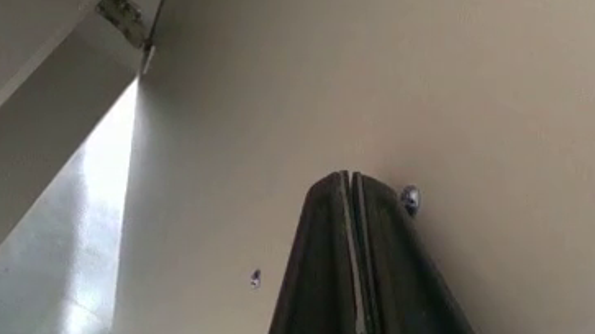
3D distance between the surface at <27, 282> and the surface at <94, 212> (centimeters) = 12.3
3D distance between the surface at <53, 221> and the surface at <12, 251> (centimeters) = 6.0
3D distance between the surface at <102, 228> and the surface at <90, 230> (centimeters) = 1.5
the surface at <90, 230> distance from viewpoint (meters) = 0.720
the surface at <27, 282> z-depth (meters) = 0.661
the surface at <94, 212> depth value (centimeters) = 72.9
